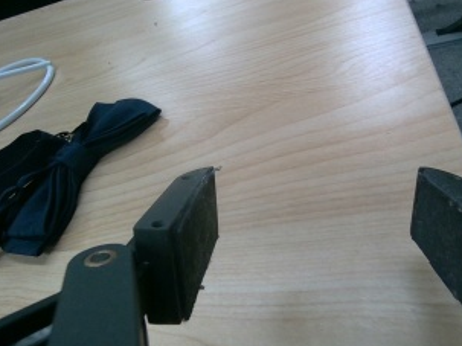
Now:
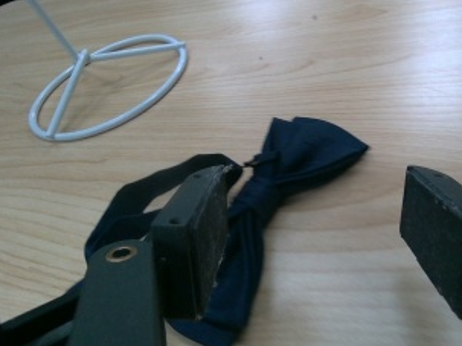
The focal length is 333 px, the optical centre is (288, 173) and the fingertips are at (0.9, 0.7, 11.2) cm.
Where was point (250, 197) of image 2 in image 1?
[62, 156]
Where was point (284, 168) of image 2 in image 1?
[93, 131]
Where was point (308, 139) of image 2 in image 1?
[117, 111]
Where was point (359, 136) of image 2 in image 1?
[155, 104]
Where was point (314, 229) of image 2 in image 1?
[116, 171]
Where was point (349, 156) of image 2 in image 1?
[141, 115]
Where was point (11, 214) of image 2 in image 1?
out of view
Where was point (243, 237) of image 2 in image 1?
[50, 184]
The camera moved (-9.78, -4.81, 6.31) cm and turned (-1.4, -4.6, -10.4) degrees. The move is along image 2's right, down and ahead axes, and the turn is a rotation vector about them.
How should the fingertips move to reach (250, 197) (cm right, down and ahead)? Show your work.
Same point in image 1: (62, 156)
Lens distortion: small
Without the rotation = (62, 156) rotated by (1.4, 4.6, 10.4) degrees = (105, 113)
Shift in x = 105 - 250 = -145 px
Pixels from centre = 105 - 288 = -183 px
Depth = (focal length · move right - pixels from centre · move ahead) / shift = (333 · (-9.78) - (-183) · 6.31) / (-145) = (-3256.74 - (-1154.73)) / (-145) = -2102.01 / (-145) = 14.5 cm
Right of the camera = (x - centre x) · depth / focal length = (250 - 288) · 14.5 / 333 = -1.7 cm
Down from the camera = (y - centre y) · depth / focal length = (197 - 173) · 14.5 / 333 = 1.0 cm
Offset = (right, down, depth) - fingertips = (-1.7, 1.0, 14.5) - (0.9, 0.7, 11.2) = (-2.6, 0.3, 3.3) cm
Would closing now pinch that exact spot? no
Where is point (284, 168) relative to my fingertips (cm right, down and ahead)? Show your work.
Same point in image 1: (93, 131)
Lens distortion: small
Without the rotation = (93, 131) rotated by (1.4, 4.6, 10.4) degrees = (137, 94)
Shift in x = 137 - 284 = -147 px
Pixels from centre = 137 - 288 = -151 px
Depth = (focal length · move right - pixels from centre · move ahead) / shift = (333 · (-9.78) - (-151) · 6.31) / (-147) = (-3256.74 - (-952.81)) / (-147) = -2303.93 / (-147) = 15.7 cm
Right of the camera = (x - centre x) · depth / focal length = (284 - 288) · 15.7 / 333 = -0.2 cm
Down from the camera = (y - centre y) · depth / focal length = (168 - 173) · 15.7 / 333 = -0.2 cm
Offset = (right, down, depth) - fingertips = (-0.2, -0.2, 15.7) - (0.9, 0.7, 11.2) = (-1.1, -0.9, 4.5) cm
Would closing now pinch that exact spot? no
